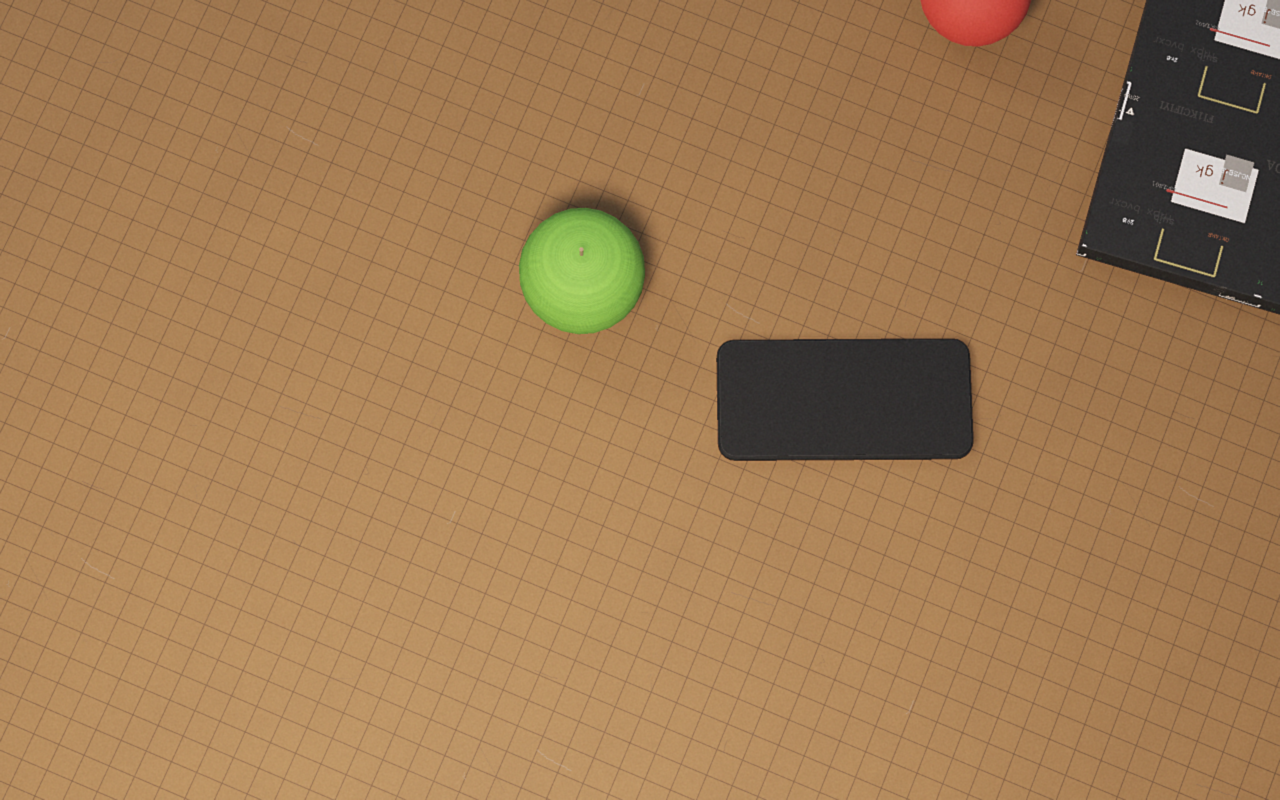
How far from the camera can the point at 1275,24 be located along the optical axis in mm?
1716

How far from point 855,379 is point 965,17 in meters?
0.24

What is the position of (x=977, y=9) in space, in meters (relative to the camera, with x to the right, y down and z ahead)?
(0.212, -0.245, 1.675)

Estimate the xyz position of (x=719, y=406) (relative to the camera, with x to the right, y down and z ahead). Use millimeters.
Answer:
(49, 4, 1663)

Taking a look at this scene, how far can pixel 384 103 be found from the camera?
67.56 inches

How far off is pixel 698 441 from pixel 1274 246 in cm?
38.3

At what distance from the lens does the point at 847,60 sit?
1728 mm

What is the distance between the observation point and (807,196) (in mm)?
1705

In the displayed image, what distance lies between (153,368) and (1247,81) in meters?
0.72

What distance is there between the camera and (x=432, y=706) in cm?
162.4

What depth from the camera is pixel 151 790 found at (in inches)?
63.36

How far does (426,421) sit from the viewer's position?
1666mm

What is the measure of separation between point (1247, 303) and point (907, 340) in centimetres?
21.8

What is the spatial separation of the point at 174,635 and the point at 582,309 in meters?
0.32

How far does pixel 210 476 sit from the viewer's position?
165.6 centimetres

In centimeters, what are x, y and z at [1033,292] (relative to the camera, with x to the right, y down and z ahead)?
(24.9, -6.8, 169.2)

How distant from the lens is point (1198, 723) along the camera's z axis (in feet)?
5.34

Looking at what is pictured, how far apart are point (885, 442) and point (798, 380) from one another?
6.7cm
